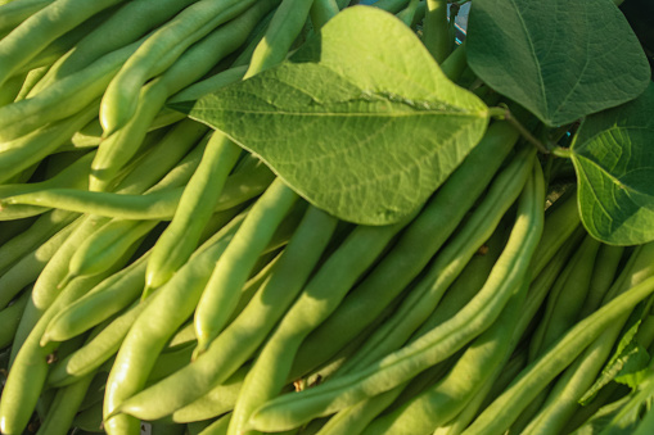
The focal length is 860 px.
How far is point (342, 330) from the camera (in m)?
0.289
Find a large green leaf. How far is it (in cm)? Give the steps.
Location: (355, 119)
Edge pixels: (177, 107), (483, 130)
Apparent size = √((483 − 177)² + (130 − 107)²) = 307 px
True size ≈ 10.4 cm
Distance from the camera = focal length × true size ÷ apparent size = 860 × 10.4 ÷ 307 = 29.1 cm
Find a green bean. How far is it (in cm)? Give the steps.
Location: (407, 250)
Edge pixels: (300, 374), (513, 130)
Apparent size = √((513 − 300)² + (374 − 130)²) = 324 px
True size ≈ 11.2 cm
Distance from the camera = focal length × true size ÷ apparent size = 860 × 11.2 ÷ 324 = 29.7 cm
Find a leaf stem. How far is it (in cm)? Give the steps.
Location: (519, 127)
Edge pixels: (488, 108), (549, 153)
Apparent size = √((549 − 488)² + (153 − 108)²) = 76 px
True size ≈ 2.6 cm
Distance from the camera = focal length × true size ÷ apparent size = 860 × 2.6 ÷ 76 = 29.4 cm
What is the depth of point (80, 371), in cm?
29.7
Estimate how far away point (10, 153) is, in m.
0.317
